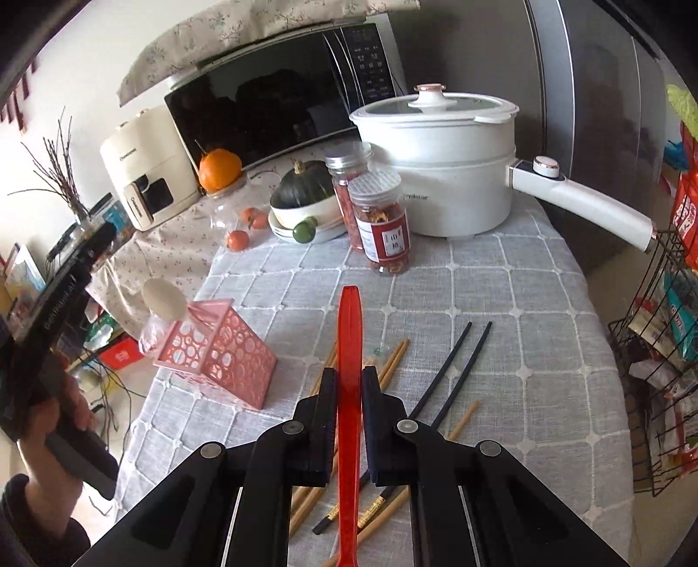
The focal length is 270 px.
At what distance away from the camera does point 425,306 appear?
0.936 feet

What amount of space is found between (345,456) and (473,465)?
0.059 m

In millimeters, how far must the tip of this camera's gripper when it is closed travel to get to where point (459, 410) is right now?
130

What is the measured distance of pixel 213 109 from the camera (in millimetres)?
357

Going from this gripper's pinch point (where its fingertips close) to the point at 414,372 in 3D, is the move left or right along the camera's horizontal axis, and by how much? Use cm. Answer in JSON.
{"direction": "right", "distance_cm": 5.8}

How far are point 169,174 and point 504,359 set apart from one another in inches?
27.81

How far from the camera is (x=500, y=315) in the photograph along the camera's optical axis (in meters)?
0.251

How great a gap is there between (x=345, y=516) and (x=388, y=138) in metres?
0.330

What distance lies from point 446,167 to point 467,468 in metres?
0.285

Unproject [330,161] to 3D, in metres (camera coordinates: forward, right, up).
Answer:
(0.277, -0.024, 0.168)

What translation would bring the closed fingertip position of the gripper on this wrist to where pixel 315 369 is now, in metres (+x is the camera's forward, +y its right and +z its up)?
(0.141, -0.038, -0.028)

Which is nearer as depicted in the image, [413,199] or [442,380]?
[442,380]

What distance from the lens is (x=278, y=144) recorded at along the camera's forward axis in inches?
18.04

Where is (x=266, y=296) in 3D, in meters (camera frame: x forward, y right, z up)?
(0.362, -0.117, 0.015)

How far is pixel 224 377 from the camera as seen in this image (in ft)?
0.676

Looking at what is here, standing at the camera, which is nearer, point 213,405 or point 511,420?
point 511,420

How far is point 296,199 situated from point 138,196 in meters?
0.387

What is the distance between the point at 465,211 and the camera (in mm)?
295

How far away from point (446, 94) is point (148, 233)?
0.715 m

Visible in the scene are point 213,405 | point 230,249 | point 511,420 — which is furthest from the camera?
point 230,249

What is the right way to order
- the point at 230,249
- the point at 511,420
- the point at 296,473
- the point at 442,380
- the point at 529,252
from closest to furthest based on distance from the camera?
the point at 296,473 < the point at 511,420 < the point at 442,380 < the point at 529,252 < the point at 230,249

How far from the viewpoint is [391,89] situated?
41.3cm

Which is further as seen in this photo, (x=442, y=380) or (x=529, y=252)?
(x=529, y=252)

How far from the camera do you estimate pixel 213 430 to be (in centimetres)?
24.7

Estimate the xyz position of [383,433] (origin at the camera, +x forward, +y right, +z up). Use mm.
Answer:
(76, 10, -39)

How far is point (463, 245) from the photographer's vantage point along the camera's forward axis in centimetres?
32.6

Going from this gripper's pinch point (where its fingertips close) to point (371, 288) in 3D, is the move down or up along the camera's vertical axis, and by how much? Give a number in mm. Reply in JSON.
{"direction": "up", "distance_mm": 59}
